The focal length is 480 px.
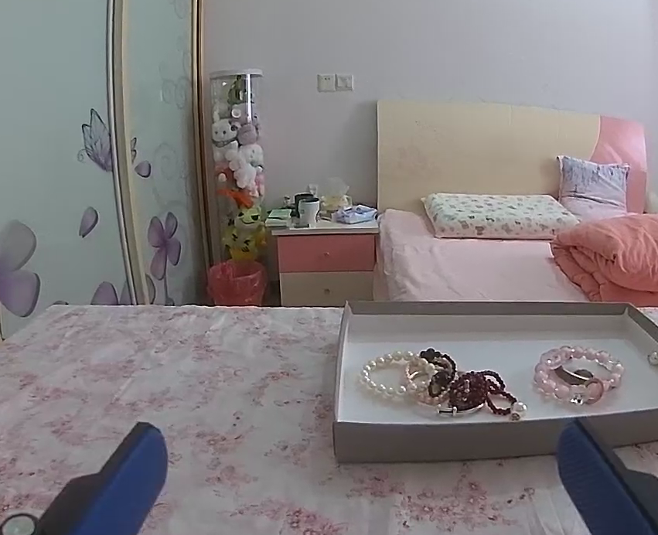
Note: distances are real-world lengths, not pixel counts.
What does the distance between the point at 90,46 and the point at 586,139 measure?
7.511 ft

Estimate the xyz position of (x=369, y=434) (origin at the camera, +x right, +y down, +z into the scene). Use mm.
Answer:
(26, 109, 296)

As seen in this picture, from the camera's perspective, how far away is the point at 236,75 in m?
2.07

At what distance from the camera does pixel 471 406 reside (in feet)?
1.17

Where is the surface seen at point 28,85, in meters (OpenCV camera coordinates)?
(-0.777, -0.475, 0.981)

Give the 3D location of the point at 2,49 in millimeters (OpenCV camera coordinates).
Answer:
(-783, -525, 845)

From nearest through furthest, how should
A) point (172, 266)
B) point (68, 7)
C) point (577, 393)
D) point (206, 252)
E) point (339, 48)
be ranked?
1. point (577, 393)
2. point (68, 7)
3. point (172, 266)
4. point (339, 48)
5. point (206, 252)

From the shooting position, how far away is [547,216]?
189.9 centimetres

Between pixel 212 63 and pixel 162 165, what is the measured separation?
2.362ft

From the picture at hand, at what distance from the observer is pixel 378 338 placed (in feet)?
1.57

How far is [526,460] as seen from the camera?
293mm

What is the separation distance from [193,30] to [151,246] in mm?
1141

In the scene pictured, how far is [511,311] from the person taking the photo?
48.0cm

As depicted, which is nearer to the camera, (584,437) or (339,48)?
(584,437)

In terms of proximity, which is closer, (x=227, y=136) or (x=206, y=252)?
(x=227, y=136)

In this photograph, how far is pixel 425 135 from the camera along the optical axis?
2228mm

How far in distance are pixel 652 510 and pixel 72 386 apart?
45.8 centimetres

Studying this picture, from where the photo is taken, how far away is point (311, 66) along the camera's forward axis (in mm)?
2219

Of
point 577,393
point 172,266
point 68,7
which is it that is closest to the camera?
point 577,393

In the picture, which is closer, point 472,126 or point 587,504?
point 587,504

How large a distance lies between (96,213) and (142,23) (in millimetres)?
777

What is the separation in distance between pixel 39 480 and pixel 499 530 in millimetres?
315

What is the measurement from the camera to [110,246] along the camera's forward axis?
4.857 feet
